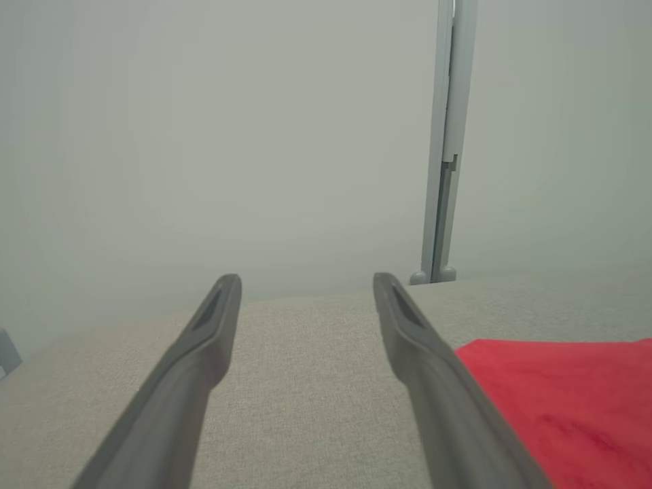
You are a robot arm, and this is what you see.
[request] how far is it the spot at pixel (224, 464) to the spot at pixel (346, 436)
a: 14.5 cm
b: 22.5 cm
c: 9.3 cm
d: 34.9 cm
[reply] c
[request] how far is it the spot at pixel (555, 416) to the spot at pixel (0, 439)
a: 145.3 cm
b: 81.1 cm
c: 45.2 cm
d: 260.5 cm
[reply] c
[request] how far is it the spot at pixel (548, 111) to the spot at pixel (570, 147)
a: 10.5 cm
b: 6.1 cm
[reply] a
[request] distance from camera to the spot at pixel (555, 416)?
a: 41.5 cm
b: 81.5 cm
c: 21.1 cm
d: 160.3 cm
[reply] c
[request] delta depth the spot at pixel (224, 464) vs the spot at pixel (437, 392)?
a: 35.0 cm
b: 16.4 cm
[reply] b
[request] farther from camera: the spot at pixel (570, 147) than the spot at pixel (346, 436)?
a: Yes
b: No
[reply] a
